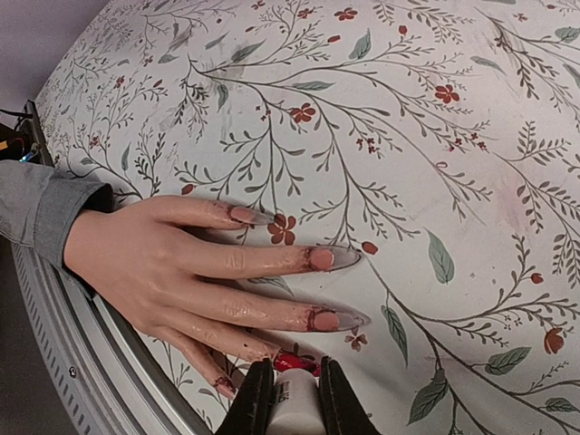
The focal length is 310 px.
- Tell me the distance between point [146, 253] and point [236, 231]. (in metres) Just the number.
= 0.054
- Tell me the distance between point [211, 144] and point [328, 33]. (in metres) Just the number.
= 0.118
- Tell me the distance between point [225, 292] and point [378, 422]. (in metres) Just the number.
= 0.100
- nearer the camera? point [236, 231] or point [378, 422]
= point [378, 422]
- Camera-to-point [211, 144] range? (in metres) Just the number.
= 0.205
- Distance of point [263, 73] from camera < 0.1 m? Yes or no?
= No
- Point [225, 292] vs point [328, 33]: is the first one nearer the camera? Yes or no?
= Yes
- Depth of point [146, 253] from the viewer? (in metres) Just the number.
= 0.158
